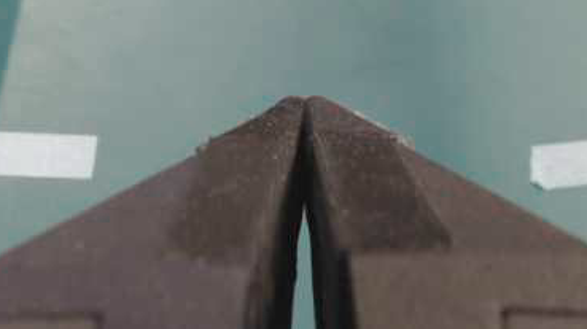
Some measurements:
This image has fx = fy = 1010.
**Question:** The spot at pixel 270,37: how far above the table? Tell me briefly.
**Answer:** The spot at pixel 270,37 is 0.0 in above the table.

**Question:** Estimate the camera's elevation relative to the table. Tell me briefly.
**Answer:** The camera is 10.3 in above the table.

